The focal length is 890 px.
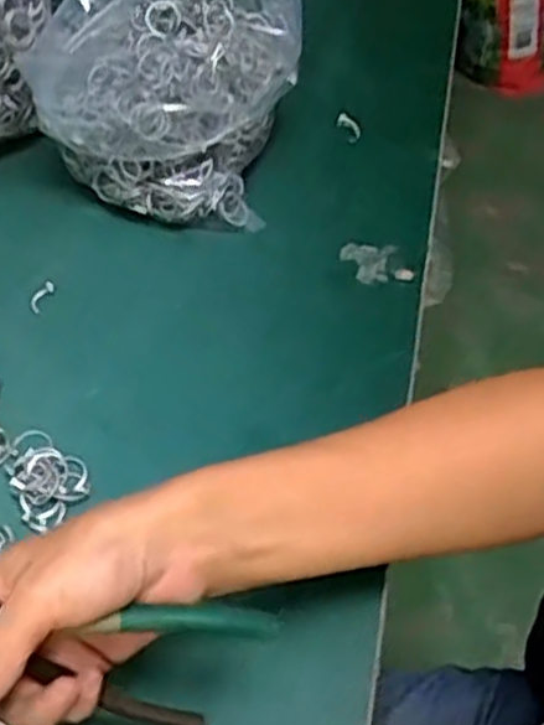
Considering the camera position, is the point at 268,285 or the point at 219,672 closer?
the point at 219,672

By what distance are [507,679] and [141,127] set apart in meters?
0.405

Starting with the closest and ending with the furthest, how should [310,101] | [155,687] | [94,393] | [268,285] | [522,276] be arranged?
[155,687] < [94,393] < [268,285] < [310,101] < [522,276]

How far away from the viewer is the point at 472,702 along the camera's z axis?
1.737ft

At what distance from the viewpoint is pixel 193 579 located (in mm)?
339

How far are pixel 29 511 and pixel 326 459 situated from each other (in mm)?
173

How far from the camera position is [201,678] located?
1.333ft

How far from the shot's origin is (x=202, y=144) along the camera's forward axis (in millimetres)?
552

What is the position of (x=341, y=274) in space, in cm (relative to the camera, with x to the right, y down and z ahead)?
(4.2, -5.4, 56.0)

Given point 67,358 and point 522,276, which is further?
point 522,276

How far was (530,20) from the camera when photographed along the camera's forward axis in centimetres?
187.0

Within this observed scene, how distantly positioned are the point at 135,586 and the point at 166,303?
25.0cm

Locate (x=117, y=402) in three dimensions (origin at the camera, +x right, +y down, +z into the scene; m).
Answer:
(-0.088, 0.023, 0.500)

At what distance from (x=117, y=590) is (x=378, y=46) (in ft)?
1.602

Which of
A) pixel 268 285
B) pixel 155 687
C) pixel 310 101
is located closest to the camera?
pixel 155 687

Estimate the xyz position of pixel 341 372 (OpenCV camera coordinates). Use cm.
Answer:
(4.1, 0.7, 53.6)

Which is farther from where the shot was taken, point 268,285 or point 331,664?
point 268,285

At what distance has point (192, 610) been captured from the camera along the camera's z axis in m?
0.339

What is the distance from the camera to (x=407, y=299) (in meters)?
0.548

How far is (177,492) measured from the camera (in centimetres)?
34.9

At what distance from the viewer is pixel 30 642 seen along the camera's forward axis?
30.9 cm

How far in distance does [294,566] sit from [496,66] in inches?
69.89

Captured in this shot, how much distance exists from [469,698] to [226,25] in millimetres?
433
